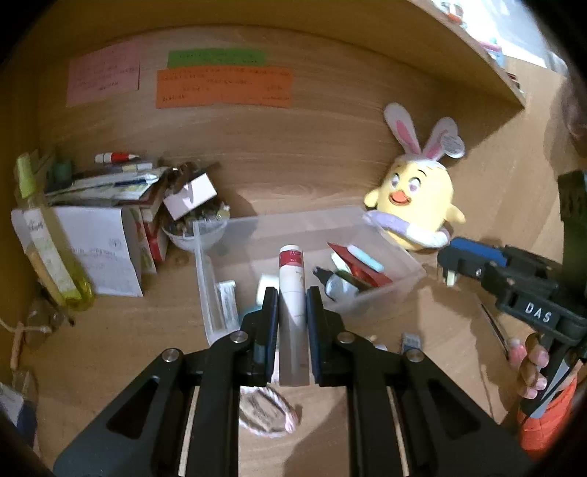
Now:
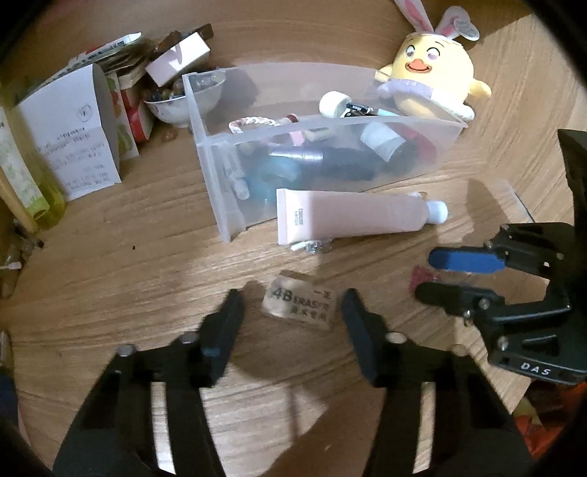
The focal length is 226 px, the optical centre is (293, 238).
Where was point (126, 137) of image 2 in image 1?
[146, 257]
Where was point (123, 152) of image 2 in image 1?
[144, 268]
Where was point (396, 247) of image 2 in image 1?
hidden
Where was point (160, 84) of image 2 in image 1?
[175, 218]
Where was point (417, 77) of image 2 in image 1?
[397, 210]
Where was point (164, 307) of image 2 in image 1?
hidden
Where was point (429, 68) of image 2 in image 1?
[409, 200]
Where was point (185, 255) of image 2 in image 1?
hidden
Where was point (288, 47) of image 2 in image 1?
[286, 179]
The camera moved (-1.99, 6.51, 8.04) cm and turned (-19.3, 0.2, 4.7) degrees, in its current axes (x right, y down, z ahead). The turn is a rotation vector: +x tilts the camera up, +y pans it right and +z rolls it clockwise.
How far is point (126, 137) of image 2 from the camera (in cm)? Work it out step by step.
Match in image 1: (146, 257)
Lens distortion: too large to triangulate
Depth by eye: about 18.0 cm
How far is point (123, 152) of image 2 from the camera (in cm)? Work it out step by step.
Match in image 1: (144, 268)
Lens distortion: too large to triangulate
Depth by eye: about 19.1 cm
